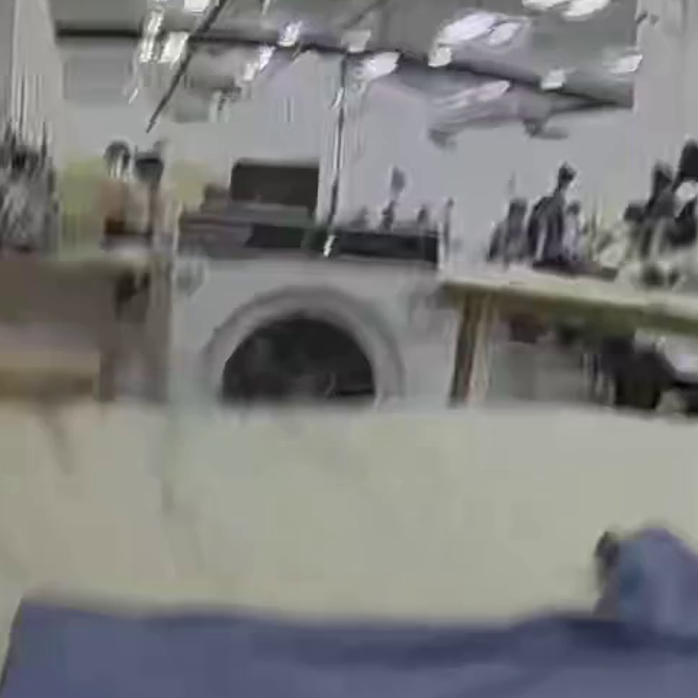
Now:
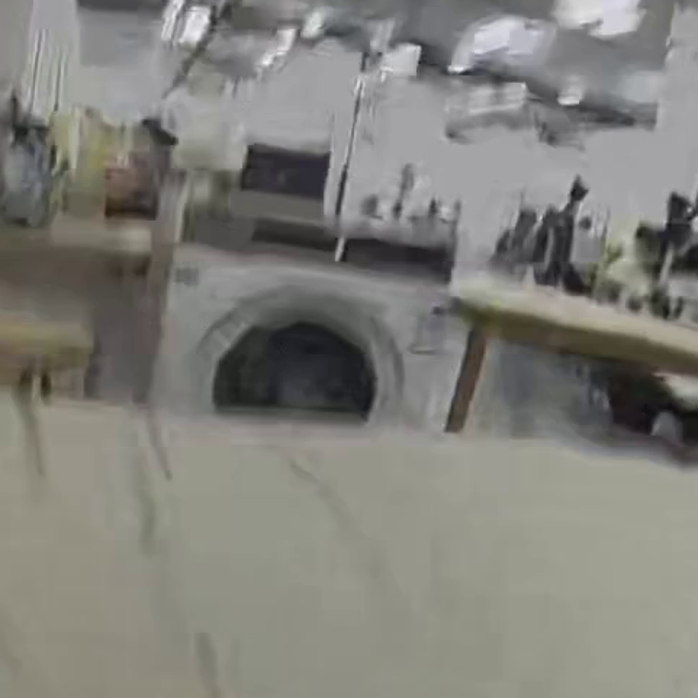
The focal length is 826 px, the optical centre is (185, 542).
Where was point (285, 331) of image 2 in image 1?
[286, 332]
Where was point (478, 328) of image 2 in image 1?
[469, 310]
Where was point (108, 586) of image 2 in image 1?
[137, 546]
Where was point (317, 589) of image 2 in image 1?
[326, 536]
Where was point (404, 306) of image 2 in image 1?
[398, 297]
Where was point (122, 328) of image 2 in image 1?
[129, 349]
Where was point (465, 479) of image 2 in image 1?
[461, 442]
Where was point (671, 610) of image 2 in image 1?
hidden
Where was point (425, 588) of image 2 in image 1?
[426, 530]
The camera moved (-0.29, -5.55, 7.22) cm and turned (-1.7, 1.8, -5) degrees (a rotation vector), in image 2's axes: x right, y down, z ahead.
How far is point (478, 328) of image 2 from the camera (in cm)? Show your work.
Match in image 1: (469, 310)
Lens distortion: too large to triangulate
Estimated depth ≈ 171.1 cm
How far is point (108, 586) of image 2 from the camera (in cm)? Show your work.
Match in image 1: (137, 546)
Lens distortion: small
Corrected for the turn = (137, 546) rotated by (1.7, -1.8, 5) degrees = (112, 516)
Shift in y = 516 - 586 = -70 px
Pixels from centre = 516 - 542 = -26 px
Depth = (focal length × move down - pixels from centre × move ahead) / shift = (826 × (-5.55) - (-26) × 7.22) / (-70) = (-4584.3 - (-187.72)) / (-70) = -4396.58 / (-70) = 62.8 cm
